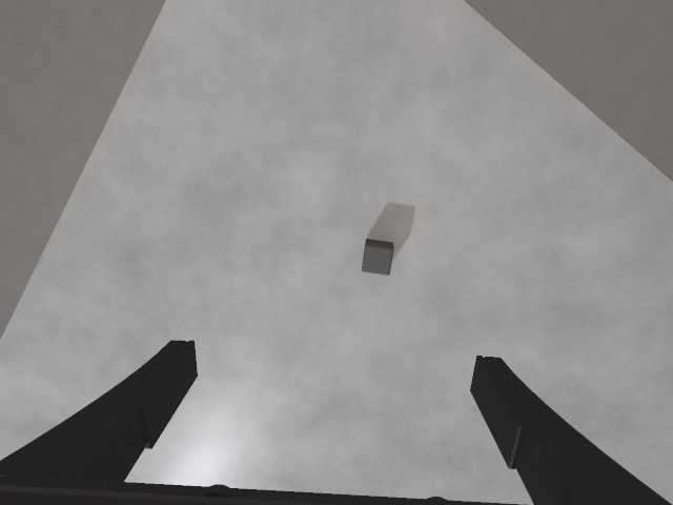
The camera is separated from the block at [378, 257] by 27 cm.
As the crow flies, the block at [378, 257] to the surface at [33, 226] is 160 cm.
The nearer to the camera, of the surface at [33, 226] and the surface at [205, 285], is the surface at [205, 285].
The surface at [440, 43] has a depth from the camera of 25 cm.
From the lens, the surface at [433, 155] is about 27 cm away.
